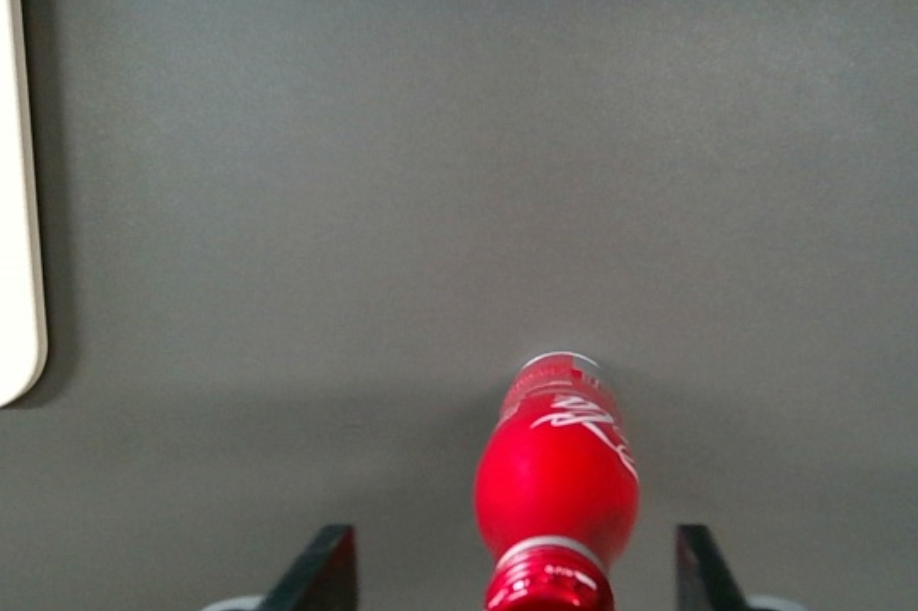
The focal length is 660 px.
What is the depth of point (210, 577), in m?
0.32
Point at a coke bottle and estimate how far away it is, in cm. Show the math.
Pixel: (558, 485)
Edges: (480, 527), (632, 527)
Apparent size = 632 − 480 = 152 px
True size ≈ 4.1 cm
Distance = focal length × true size / apparent size = 660 × 4.1 / 152 = 17.8 cm
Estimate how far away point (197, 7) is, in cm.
28.9
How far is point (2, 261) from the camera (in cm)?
30.0
